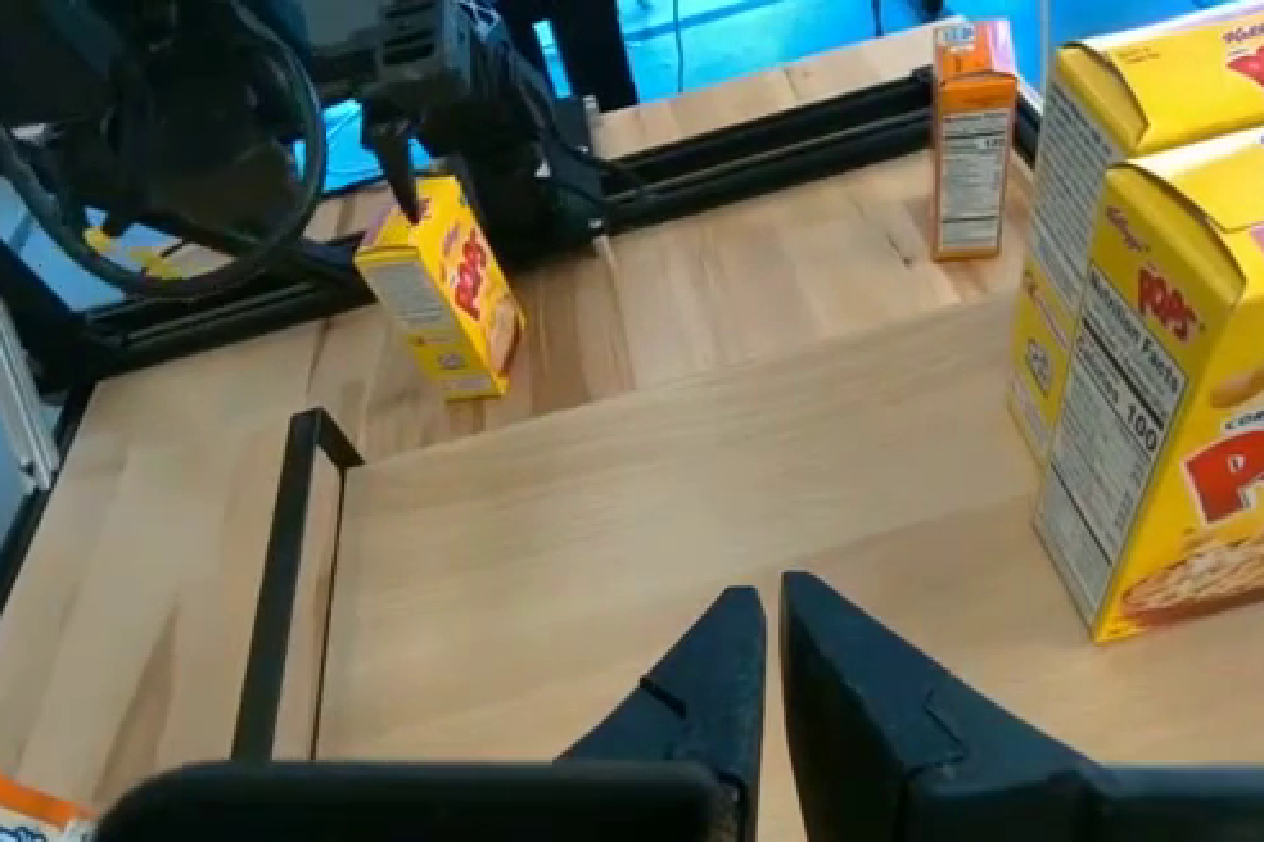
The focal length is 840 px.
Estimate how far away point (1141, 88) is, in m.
0.168
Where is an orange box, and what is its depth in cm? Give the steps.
Pixel: (974, 68)
Opposite edges: (936, 138), (1010, 138)
Size in pixels = 1010 − 936 = 74 px
Real size ≈ 4.2 cm
Depth = focal length × real size / size in pixels = 840 × 4.2 / 74 = 47.7 cm
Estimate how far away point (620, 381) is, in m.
0.536
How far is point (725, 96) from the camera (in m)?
0.733
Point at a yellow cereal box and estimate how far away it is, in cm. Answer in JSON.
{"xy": [1255, 62], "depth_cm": 16.4}
